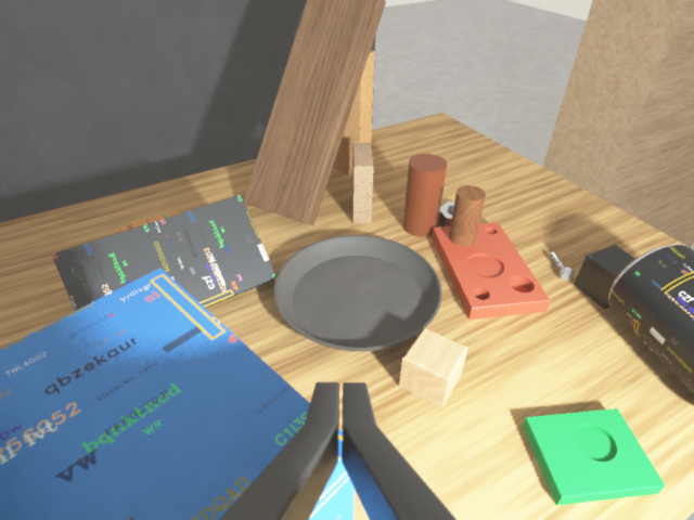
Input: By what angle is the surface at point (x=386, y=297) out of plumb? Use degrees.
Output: around 90 degrees
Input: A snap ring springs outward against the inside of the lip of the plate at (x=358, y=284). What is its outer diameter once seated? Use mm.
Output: around 139 millimeters
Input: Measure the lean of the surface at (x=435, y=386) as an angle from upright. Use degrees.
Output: around 0 degrees
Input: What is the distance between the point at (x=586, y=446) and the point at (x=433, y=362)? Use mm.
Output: around 110 millimeters
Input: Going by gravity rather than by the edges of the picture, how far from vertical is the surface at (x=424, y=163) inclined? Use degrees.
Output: around 90 degrees
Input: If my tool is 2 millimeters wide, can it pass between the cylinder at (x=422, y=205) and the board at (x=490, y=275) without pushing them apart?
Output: yes
